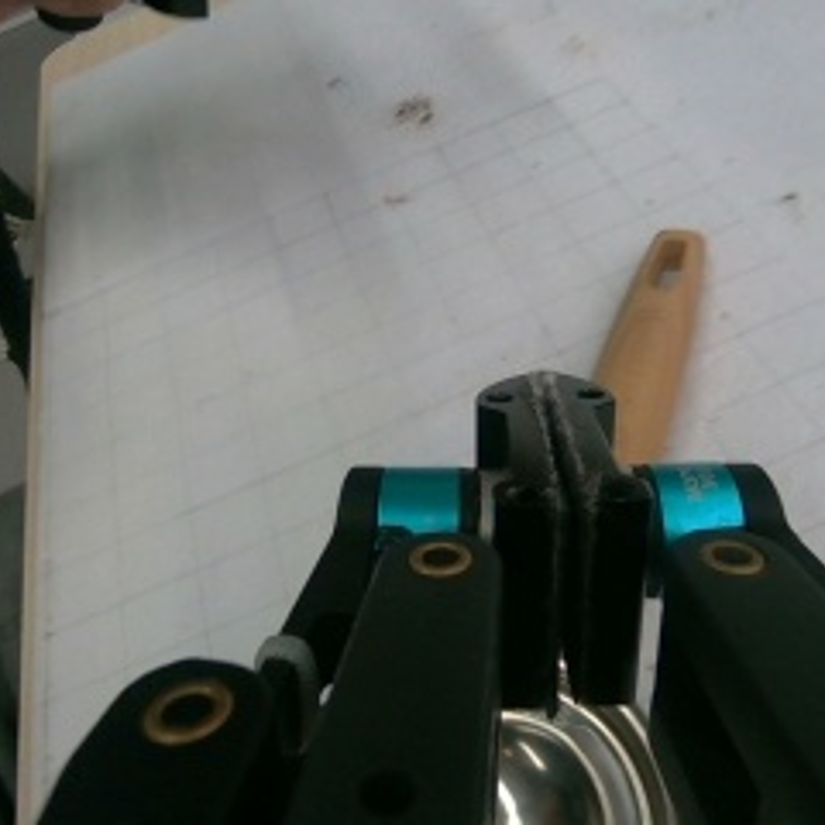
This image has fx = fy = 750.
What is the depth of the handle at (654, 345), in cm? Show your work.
Physical size: about 2.2 cm
Edges: (608, 333), (691, 356)
Size in pixels = sqrt((691 - 608)^2 + (356 - 333)^2) = 86 px
Distance from the camera = focal length * physical size / size in pixels = 750 * 2.2 / 86 = 19.2 cm
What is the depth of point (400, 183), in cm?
28.6
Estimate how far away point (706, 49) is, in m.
0.29
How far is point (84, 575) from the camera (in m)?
0.22
